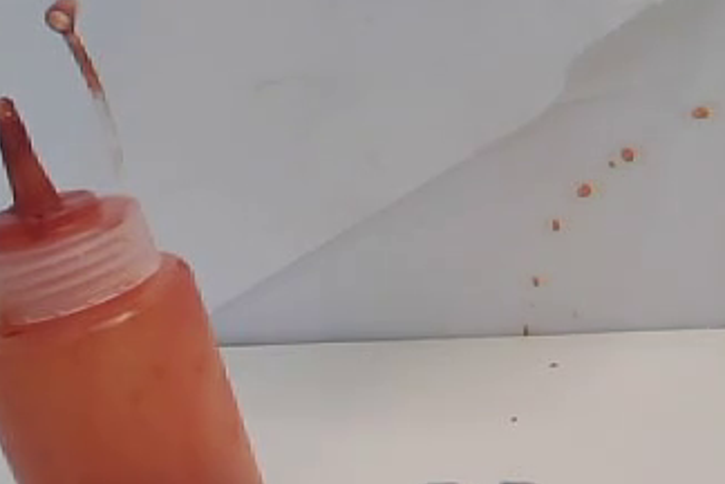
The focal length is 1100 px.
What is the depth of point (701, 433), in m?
0.471
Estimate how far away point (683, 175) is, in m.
0.528
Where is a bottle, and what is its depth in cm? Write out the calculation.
Location: (88, 341)
Edge pixels: (8, 456), (219, 365)
Apparent size = √((219 − 8)² + (456 − 365)²) = 230 px
Actual size ≈ 6.6 cm
Distance = focal length × actual size ÷ apparent size = 1100 × 6.6 ÷ 230 = 31.6 cm
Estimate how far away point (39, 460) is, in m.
0.322
